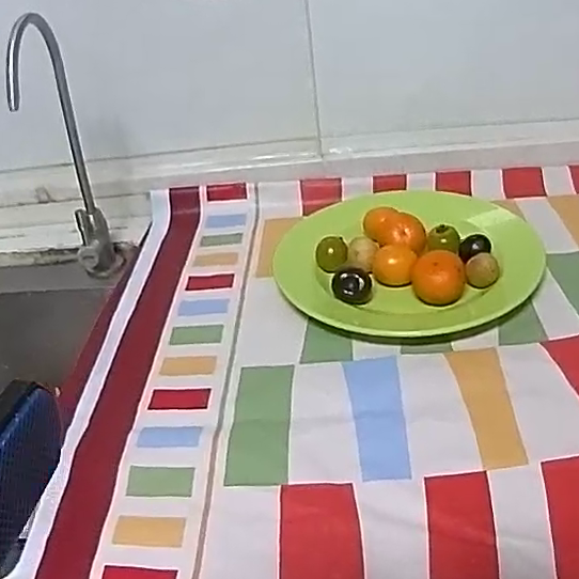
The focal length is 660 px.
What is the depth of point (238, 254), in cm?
58.5
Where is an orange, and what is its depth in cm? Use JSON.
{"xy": [436, 277], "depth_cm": 47.2}
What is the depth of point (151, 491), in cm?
34.2
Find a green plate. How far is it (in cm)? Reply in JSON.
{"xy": [394, 311], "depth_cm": 47.8}
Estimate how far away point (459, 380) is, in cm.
41.0
